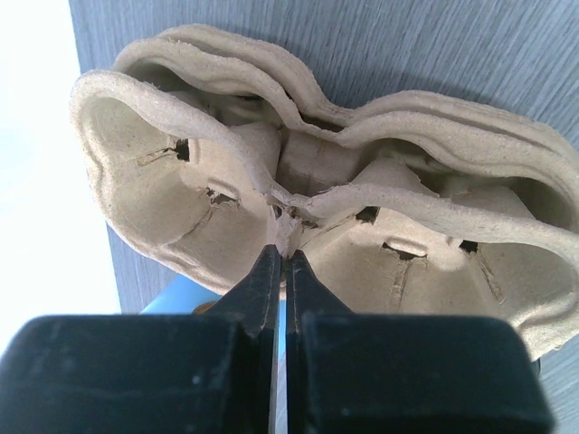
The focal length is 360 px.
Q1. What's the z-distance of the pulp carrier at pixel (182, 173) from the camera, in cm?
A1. Approx. 19.5 centimetres

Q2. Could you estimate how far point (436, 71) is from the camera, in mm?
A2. Approx. 171 millimetres

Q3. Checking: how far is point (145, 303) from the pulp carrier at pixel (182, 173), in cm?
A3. Approx. 30.7 centimetres

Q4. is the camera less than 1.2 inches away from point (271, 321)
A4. No

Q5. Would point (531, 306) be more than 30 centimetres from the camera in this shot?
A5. No

